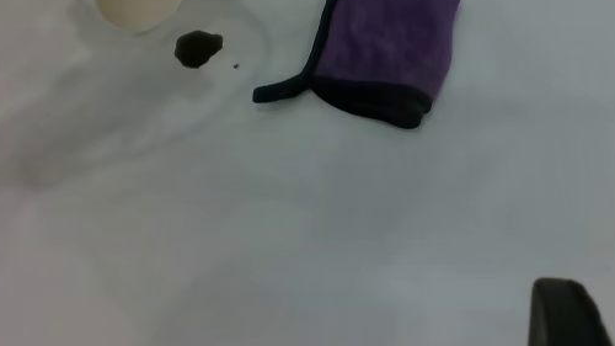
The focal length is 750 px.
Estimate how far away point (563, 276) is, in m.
0.493
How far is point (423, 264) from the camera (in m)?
0.505
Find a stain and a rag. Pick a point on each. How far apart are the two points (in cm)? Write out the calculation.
Stain: pixel (198, 48), depth ≈ 61.1 cm
Rag: pixel (390, 46), depth ≈ 57.8 cm
Offset across the image ≈ 15.5 cm
Depth offset = 61.1 - 57.8 = 3.3 cm
Straight-line distance = √(offset across the image² + depth offset²) = √(15.5² + 3.3²) = 15.8 cm
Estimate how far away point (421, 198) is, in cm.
52.9
